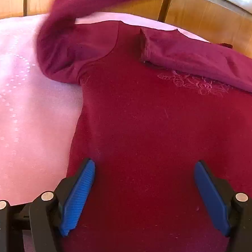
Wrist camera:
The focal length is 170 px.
Input: What's the straight distance from the surface at column 184, row 246 over to the wordless floral embroidery at pixel column 197, row 84 in inches? Just the number.
Output: 6.6
Input: What's the length of the vector from the surface at column 107, row 69 to the surface at column 143, row 131 in inches? Just the number.
Output: 3.2
Input: What depth would a depth sensor at the camera report for the surface at column 156, row 32 in inches? Just the number.
Output: 9.1
Input: At what distance from the camera does the surface at column 107, row 69 appear in inches? Just the number.
Output: 6.8
Input: How far from the camera would you say the wordless floral embroidery at pixel column 197, row 84 is in inches? Just the number.
Output: 7.3
